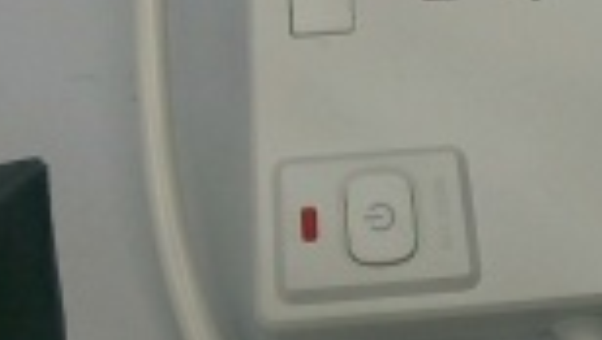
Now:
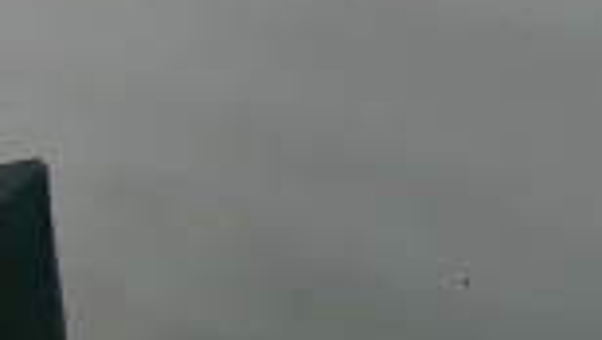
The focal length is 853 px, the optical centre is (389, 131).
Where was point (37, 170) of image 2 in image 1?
on the gripper
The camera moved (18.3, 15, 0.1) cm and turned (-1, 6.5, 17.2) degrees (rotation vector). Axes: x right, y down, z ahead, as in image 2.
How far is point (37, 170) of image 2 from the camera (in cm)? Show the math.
Same point in image 1: it moves with the camera, so can't triangulate
Depth by eye ~ 8.5 cm
